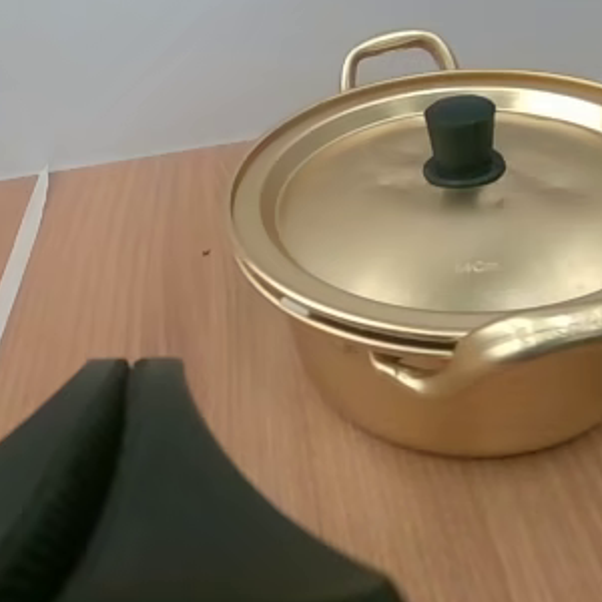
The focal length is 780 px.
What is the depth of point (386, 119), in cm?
33.5
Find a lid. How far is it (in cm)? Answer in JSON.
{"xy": [536, 215], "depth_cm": 25.2}
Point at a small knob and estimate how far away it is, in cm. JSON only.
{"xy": [460, 139], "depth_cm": 26.0}
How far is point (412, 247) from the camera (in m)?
0.252
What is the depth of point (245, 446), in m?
0.289
